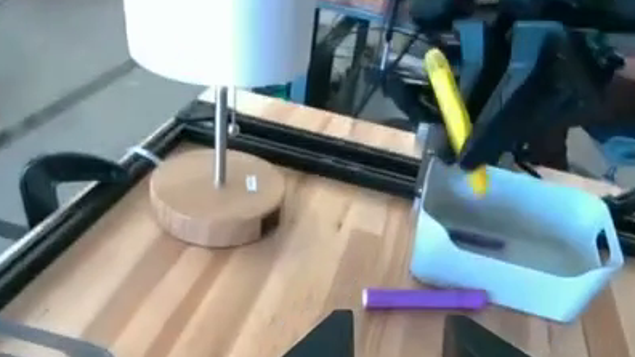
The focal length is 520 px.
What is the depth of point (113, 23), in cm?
314.8
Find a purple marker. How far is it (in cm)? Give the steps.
Location: (425, 296)
Opposite edges: (363, 299), (488, 299)
Span in the image = 488 - 363 = 125 px
Physical span ≈ 12.4 cm
Distance from the camera = focal length × physical span / span in the image = 520 × 12.4 / 125 = 51.6 cm
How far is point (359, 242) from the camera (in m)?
0.560
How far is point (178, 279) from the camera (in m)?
0.472
